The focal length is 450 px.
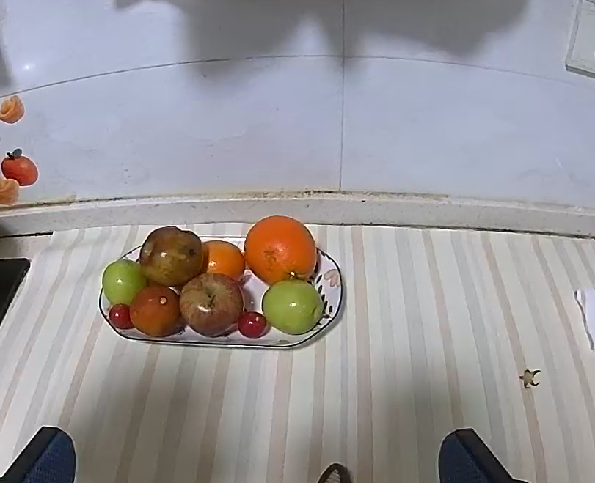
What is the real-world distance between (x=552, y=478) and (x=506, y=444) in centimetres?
6.3

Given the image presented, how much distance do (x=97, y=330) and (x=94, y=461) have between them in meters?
0.165

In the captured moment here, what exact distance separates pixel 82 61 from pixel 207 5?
0.533ft

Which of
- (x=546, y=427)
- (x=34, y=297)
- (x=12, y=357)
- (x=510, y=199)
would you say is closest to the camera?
(x=546, y=427)

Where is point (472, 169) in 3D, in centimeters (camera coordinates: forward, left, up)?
(56.2, -23.0, 9.9)

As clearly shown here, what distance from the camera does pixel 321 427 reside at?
0.406m

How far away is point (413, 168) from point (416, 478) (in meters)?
0.371

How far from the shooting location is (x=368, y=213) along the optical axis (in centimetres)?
60.5

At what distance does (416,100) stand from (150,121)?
31.6 centimetres

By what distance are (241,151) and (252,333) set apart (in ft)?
0.754

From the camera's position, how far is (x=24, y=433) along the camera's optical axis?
1.273 feet

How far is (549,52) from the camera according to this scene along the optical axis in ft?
1.428

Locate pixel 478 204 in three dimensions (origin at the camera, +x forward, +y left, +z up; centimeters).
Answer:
(58.8, -24.8, 5.5)

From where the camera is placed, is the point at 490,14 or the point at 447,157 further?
the point at 447,157

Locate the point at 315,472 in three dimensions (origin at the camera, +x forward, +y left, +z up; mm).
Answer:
(372, -20, -207)

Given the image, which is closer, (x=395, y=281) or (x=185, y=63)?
(x=185, y=63)

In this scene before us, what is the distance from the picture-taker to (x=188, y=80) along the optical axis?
1.599ft

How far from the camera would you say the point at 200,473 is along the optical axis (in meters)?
0.369

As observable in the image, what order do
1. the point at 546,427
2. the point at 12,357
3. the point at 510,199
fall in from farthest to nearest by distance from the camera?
1. the point at 510,199
2. the point at 12,357
3. the point at 546,427

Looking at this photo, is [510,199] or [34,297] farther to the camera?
[510,199]

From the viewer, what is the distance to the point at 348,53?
0.464 metres

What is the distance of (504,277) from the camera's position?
545mm

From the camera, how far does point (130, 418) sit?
0.409 m
